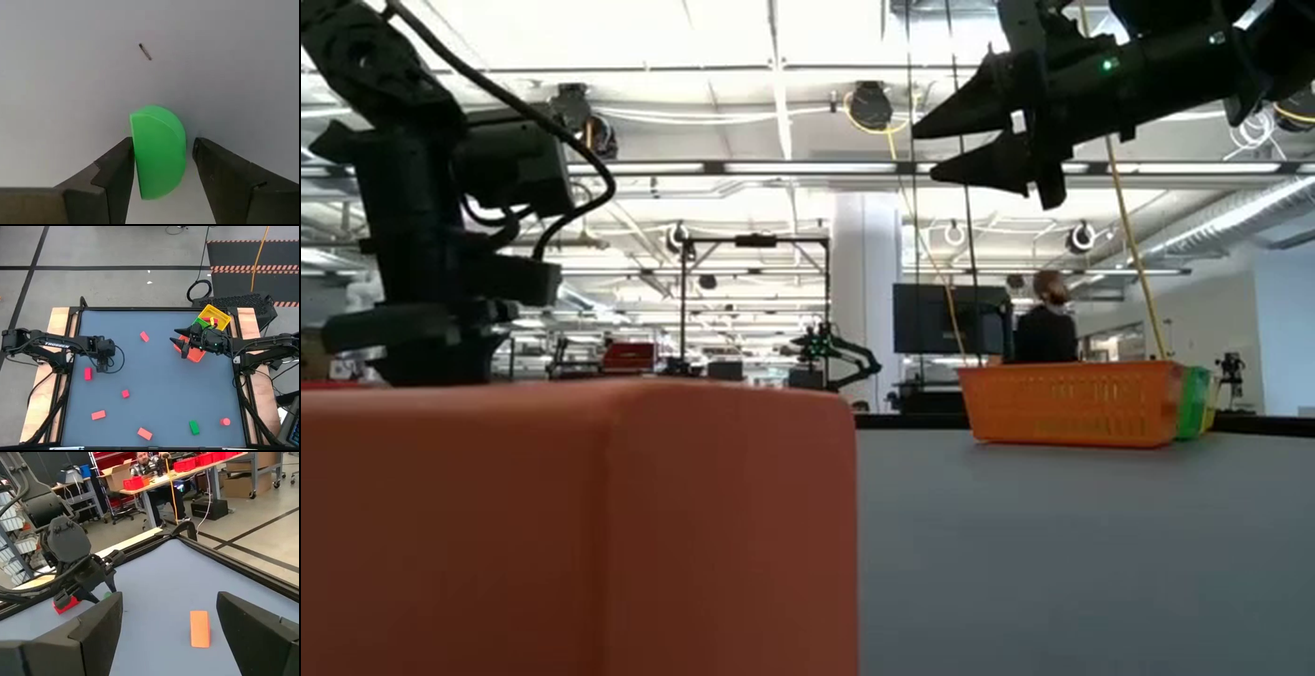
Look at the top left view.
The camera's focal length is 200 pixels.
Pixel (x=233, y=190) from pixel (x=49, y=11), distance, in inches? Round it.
approximately 5 inches
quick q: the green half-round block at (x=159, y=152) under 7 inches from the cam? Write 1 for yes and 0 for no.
1
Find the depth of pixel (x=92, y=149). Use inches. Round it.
approximately 5 inches
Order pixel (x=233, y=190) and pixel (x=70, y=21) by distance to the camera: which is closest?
pixel (x=233, y=190)
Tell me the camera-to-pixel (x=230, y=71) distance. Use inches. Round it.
approximately 4 inches
